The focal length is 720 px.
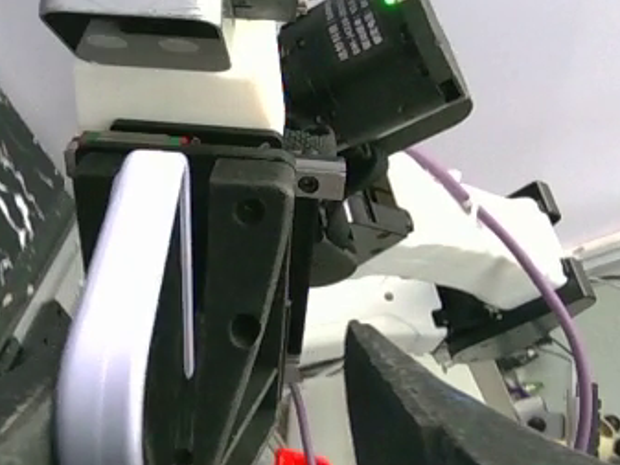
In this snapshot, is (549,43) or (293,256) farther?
(549,43)

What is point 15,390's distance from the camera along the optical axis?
9.7 centimetres

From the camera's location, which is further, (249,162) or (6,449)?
(249,162)

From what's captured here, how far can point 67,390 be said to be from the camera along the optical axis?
0.102 metres

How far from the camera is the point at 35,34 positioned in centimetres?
68.2

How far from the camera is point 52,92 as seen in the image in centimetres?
71.3

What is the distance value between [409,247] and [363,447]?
10.38 inches

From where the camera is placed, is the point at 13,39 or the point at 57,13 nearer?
the point at 57,13

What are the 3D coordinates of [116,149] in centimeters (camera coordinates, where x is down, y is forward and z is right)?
(-2.2, 18.7, -5.1)

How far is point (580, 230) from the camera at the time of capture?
824mm

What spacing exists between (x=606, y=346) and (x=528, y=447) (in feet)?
11.034

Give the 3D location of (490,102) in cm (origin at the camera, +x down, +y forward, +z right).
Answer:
(-12.8, 73.3, 17.6)

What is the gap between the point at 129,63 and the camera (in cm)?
17.5

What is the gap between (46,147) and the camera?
28.66 inches

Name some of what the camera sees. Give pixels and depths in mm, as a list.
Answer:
- phone case (114, 407): 102 mm

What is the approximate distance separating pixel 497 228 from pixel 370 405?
0.327m

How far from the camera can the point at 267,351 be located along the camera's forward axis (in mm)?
220

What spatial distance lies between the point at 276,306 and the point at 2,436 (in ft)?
0.438
